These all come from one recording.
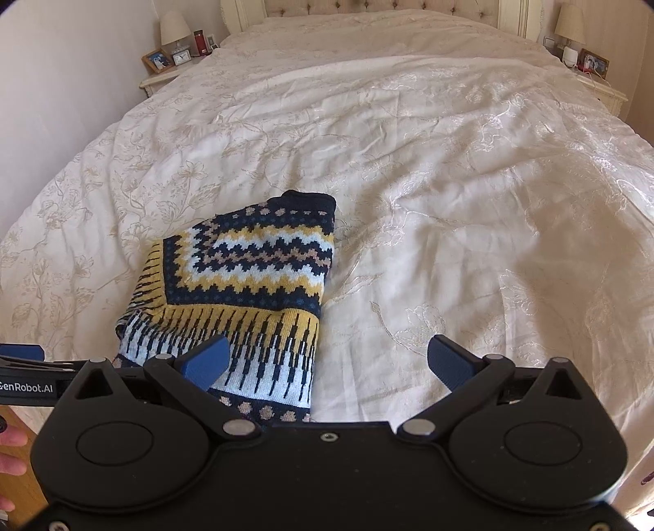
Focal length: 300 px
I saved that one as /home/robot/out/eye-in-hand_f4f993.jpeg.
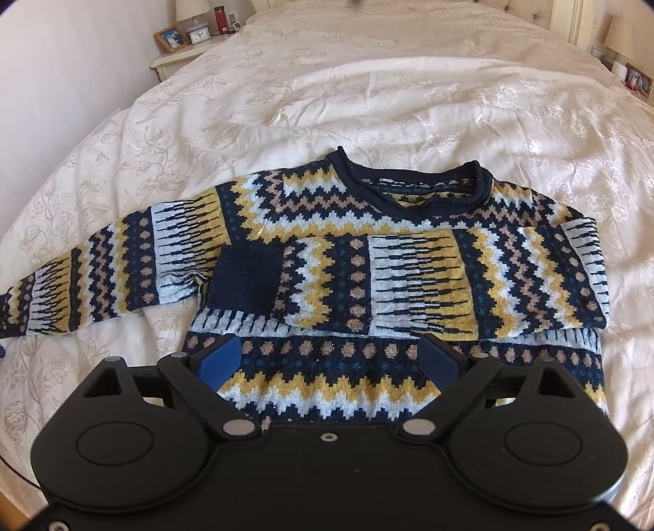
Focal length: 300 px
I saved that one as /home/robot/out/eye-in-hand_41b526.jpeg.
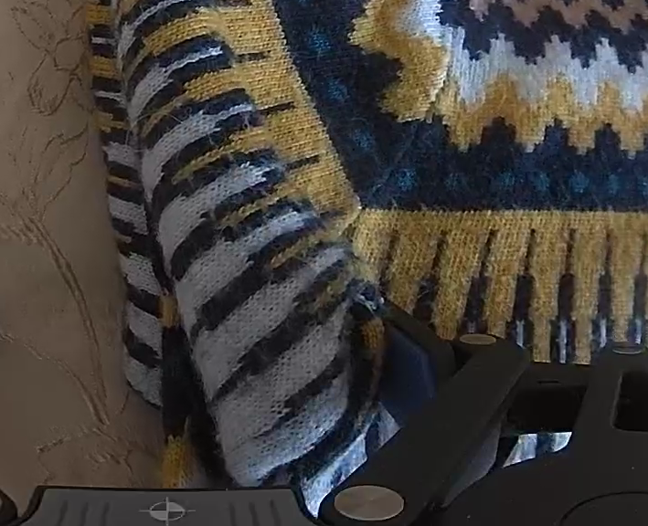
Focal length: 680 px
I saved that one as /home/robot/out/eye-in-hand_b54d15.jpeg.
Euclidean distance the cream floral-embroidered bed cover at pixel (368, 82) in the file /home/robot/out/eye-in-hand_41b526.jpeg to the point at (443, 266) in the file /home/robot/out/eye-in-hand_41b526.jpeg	16.9 inches.
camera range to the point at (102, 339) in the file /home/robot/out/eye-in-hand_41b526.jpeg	10.2 inches.
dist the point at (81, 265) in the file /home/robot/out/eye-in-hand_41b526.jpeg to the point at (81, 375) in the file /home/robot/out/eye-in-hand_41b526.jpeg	5.6 inches.
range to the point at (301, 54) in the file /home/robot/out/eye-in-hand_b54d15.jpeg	5.6 inches.
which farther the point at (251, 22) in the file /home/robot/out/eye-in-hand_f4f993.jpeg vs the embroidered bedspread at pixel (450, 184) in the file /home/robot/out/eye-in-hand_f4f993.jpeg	The point at (251, 22) in the file /home/robot/out/eye-in-hand_f4f993.jpeg.
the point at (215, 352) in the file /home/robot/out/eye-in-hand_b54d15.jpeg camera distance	5.0 inches.
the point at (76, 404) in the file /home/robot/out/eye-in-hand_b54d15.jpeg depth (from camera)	5.5 inches.
